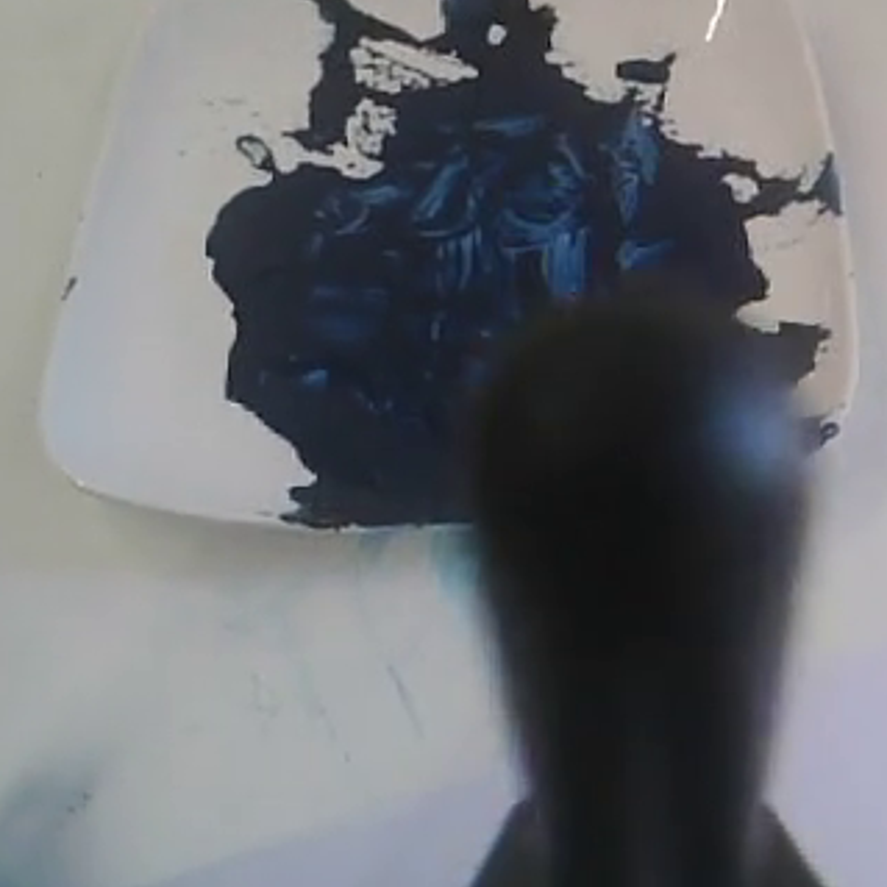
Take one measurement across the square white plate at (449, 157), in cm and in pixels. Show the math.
Actual span ~ 24.7 cm
Opposite edges: (74, 266), (843, 228)
Apparent span = sqrt((843 - 74)**2 + (266 - 228)**2) = 770 px
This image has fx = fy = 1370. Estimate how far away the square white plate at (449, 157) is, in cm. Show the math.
Depth = focal length * actual span / apparent span = 1370 * 24.7 / 770 = 43.9 cm
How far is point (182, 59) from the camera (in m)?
0.503
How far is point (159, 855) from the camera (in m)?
0.340
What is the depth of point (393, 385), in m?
0.417
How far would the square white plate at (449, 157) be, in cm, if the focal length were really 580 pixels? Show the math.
Depth = focal length * actual span / apparent span = 580 * 24.7 / 770 = 18.6 cm
